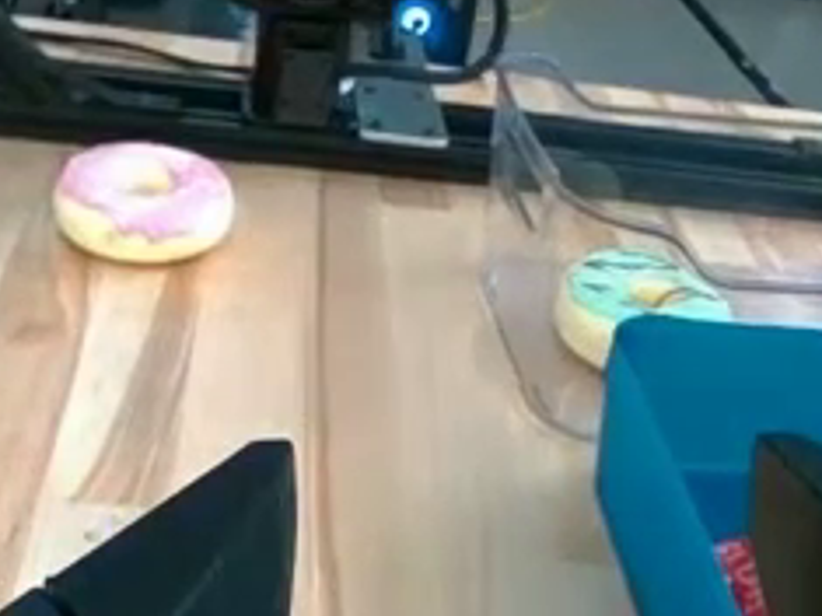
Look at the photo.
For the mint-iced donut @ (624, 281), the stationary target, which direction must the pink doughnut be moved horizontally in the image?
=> right
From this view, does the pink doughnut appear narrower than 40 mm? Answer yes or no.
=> no
